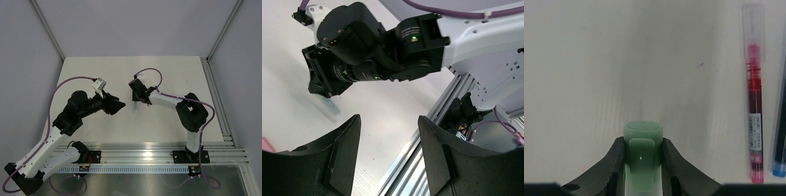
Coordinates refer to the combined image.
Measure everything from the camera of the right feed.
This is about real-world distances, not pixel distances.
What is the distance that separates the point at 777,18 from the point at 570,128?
0.196 metres

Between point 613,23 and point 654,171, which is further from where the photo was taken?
point 613,23

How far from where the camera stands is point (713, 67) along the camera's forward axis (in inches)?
7.52

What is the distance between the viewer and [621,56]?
20.1cm

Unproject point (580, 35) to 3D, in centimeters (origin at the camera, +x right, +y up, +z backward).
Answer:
(-6.5, 5.5, -20.5)

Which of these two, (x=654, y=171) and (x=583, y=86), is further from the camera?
(x=583, y=86)

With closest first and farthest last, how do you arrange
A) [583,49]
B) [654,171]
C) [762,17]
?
[654,171]
[762,17]
[583,49]

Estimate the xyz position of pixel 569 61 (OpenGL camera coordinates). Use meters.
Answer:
(-0.077, 0.032, -0.208)

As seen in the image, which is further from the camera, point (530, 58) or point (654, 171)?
point (530, 58)

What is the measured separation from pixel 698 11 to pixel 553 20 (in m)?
0.126

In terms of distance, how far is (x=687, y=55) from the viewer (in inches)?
7.61

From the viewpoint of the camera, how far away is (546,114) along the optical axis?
21.4 cm

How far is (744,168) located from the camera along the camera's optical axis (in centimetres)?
19.2

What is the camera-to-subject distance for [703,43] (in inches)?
7.53

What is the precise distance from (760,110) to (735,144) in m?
0.034

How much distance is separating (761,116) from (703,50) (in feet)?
0.228

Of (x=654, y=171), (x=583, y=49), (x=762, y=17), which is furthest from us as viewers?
(x=583, y=49)

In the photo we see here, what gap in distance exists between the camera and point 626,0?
7.79 inches

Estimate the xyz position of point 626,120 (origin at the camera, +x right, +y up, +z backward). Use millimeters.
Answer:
(-25, -20, -204)

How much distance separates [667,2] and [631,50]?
0.049 meters

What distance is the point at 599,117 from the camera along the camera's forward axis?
207 mm

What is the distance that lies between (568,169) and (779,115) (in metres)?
0.193

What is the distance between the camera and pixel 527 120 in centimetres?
21.8
